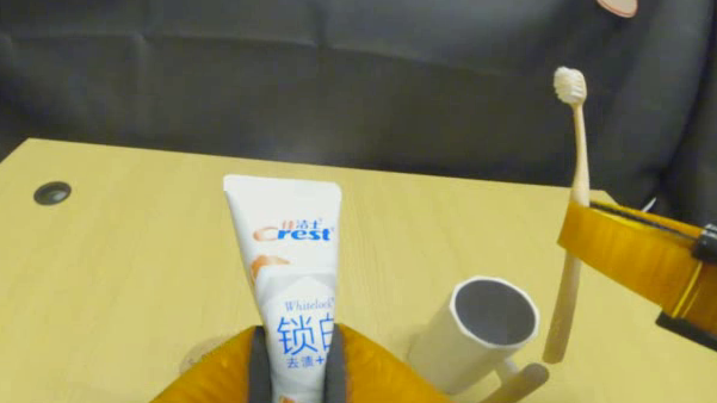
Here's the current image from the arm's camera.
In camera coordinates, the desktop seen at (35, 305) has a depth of 307 mm.
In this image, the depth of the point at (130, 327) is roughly 336 mm.
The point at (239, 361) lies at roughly 115 mm from the camera.
